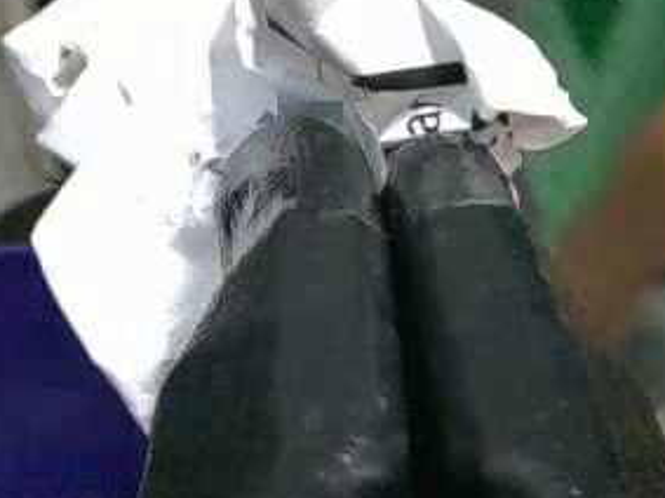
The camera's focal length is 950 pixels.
which one is more distant the crumpled white paper @ (273, 76) or the spot at (351, 308) -> the crumpled white paper @ (273, 76)
How much deeper does the spot at (146, 313) sit in the image than the spot at (327, 149) (centimeters)? Write numbers in words. -> three centimetres
What depth does the camera see the spot at (132, 198) at (centimeters)? Write numbers in words. -> twelve centimetres
